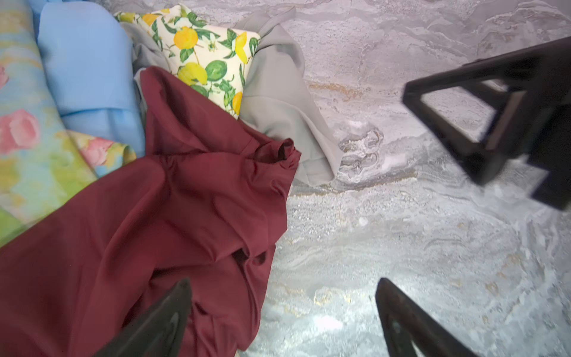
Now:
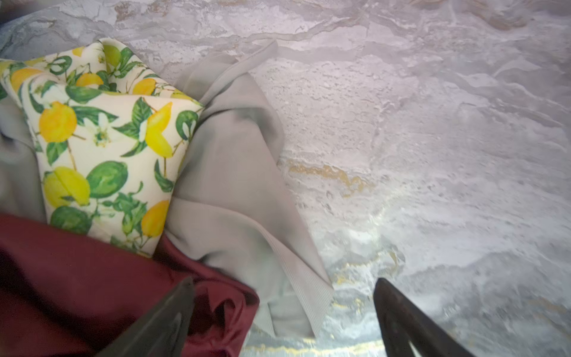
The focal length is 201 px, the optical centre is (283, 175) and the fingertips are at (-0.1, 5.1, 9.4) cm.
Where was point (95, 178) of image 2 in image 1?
[210, 69]
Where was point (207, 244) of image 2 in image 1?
[269, 120]
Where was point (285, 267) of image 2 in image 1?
[316, 136]
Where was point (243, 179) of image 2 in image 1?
[286, 84]
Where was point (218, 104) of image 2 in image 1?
[265, 41]
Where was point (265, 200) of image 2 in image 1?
[300, 97]
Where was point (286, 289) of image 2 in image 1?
[314, 154]
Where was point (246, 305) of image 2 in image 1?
[295, 151]
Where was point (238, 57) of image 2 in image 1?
[269, 18]
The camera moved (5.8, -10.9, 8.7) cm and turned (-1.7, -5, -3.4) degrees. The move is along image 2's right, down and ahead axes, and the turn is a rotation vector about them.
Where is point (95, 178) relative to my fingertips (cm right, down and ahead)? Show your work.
Match in image 1: (210, 69)
Lens distortion: small
Without the rotation = (210, 69) rotated by (1.7, 5, 3.4) degrees = (235, 61)
Shift in x = 235 - 95 = 140 px
Pixels from centre = 235 - 283 = -48 px
Depth = (focal length × move right - pixels from centre × move ahead) / shift = (201 × 5.8 - (-48) × 8.7) / 140 = (1165.8 - (-417.6)) / 140 = 1583.4 / 140 = 11.3 cm
Right of the camera = (x - centre x) × depth / focal length = (95 - 283) × 11.3 / 201 = -10.6 cm
Down from the camera = (y - centre y) × depth / focal length = (178 - 175) × 11.3 / 201 = 0.2 cm
From the fingertips = (right, down, depth) - fingertips = (-10.6, 0.2, 11.3) - (-0.1, 5.1, 9.4) = (-10.5, -4.9, 1.9) cm
If I closed now, would that point be between the fingertips? no
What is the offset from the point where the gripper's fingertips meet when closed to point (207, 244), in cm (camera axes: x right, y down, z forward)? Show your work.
Match in image 1: (269, 120)
Lens distortion: small, but non-square pixels can throw off triangulation
Depth by eye ≈ 13.7 cm
Right of the camera ≈ -5.2 cm
Down from the camera ≈ 4.4 cm
From the fingertips = (right, down, depth) - fingertips = (-5.2, 4.4, 13.7) - (-0.1, 5.1, 9.4) = (-5.1, -0.7, 4.3) cm
If I closed now, would that point be between the fingertips? no
